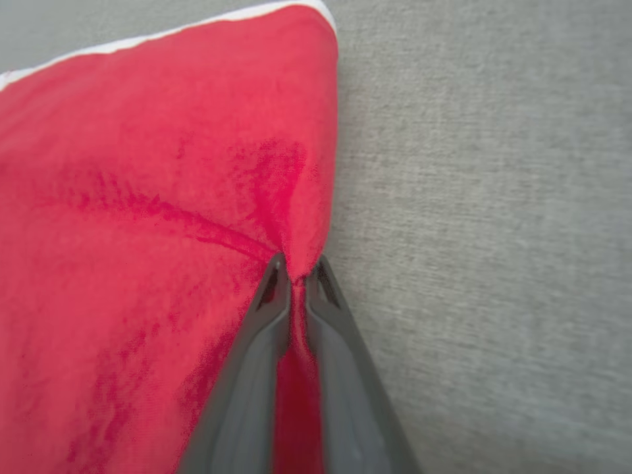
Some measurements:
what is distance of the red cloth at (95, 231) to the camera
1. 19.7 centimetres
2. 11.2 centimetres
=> 2
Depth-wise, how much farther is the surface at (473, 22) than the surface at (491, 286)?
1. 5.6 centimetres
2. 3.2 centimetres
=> 2
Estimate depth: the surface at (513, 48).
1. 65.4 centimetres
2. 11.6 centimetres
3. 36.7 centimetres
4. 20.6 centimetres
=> 2
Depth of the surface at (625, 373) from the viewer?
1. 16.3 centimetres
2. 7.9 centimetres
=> 2
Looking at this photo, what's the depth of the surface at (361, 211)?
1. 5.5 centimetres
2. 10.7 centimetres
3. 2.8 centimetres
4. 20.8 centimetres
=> 2
